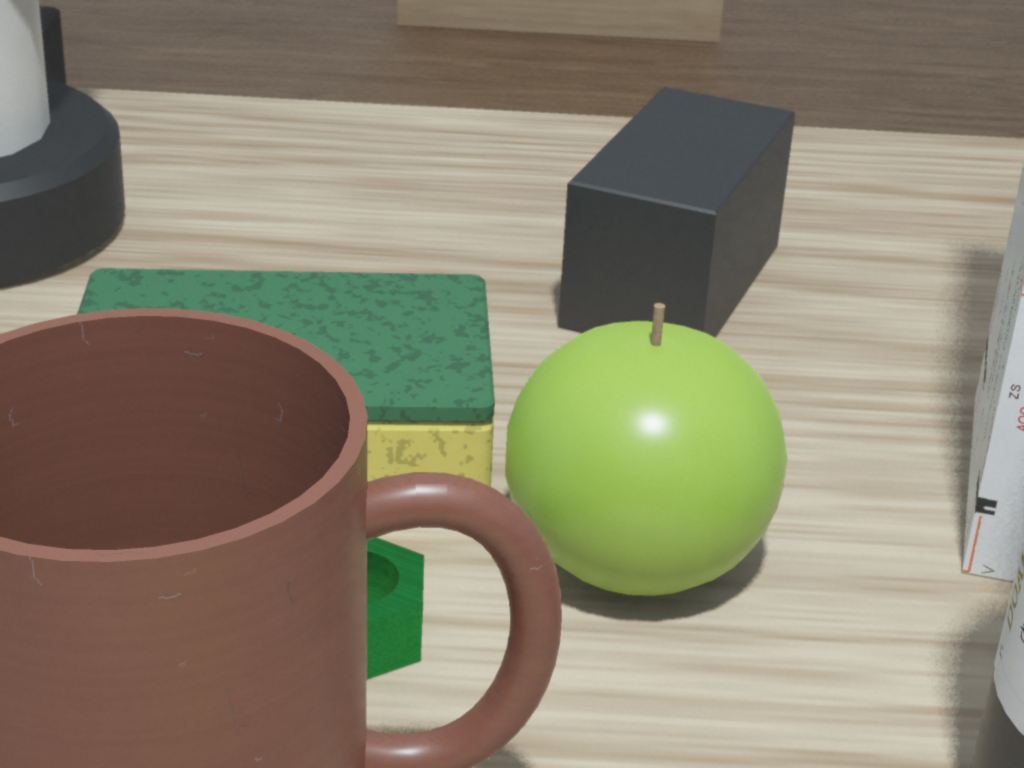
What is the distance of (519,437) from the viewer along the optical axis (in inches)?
16.50

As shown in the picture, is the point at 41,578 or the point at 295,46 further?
the point at 295,46

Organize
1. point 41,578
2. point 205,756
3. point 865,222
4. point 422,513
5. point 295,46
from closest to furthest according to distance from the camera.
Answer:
point 41,578 < point 205,756 < point 422,513 < point 865,222 < point 295,46

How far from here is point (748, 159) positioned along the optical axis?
21.51 inches

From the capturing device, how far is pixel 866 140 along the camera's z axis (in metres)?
0.694

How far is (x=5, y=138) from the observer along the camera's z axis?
1.830 feet

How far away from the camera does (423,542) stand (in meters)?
0.452

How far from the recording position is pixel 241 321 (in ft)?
1.099

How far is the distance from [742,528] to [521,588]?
10.1 centimetres

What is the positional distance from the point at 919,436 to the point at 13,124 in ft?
0.963

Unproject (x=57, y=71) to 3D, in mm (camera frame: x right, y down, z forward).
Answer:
(-417, -287, 1635)

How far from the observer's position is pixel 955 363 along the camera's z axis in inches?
21.42

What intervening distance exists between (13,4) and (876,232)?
297 millimetres

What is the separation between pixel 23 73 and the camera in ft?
1.827

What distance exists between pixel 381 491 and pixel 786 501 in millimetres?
189

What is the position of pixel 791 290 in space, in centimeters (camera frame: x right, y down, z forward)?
(9.1, -3.1, 58.1)

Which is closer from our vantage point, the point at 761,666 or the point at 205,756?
the point at 205,756
